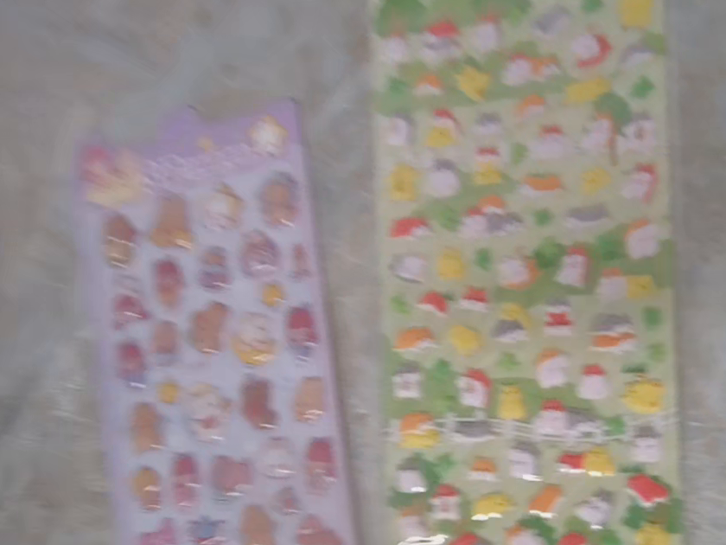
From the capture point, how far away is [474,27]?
0.690ft

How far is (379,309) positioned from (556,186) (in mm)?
71

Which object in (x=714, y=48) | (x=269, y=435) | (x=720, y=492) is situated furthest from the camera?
(x=269, y=435)

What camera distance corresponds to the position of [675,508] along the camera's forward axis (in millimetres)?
157

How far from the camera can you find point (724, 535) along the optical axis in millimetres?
152

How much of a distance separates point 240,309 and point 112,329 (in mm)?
54

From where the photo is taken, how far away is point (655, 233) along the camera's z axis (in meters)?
0.17

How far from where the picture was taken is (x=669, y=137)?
7.08 inches

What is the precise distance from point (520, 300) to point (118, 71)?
178 mm

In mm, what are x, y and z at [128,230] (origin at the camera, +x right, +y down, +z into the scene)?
(-87, -12, 248)

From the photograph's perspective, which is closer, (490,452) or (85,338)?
(490,452)

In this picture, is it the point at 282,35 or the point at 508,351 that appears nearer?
the point at 508,351

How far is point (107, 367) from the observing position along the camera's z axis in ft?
0.79

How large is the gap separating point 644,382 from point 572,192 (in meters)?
0.06

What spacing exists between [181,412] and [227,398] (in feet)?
0.06

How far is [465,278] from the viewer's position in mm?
197

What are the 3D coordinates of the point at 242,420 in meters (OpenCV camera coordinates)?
(-0.043, 0.052, 0.218)

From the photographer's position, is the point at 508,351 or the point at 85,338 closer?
the point at 508,351

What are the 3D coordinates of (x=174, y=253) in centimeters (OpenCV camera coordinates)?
(-6.8, -0.4, 23.9)

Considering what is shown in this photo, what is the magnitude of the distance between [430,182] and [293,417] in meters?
0.09

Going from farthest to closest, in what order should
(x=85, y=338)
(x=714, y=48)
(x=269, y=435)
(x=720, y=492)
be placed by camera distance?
(x=85, y=338)
(x=269, y=435)
(x=714, y=48)
(x=720, y=492)

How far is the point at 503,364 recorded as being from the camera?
186 millimetres

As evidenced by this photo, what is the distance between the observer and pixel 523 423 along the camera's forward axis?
18.1cm
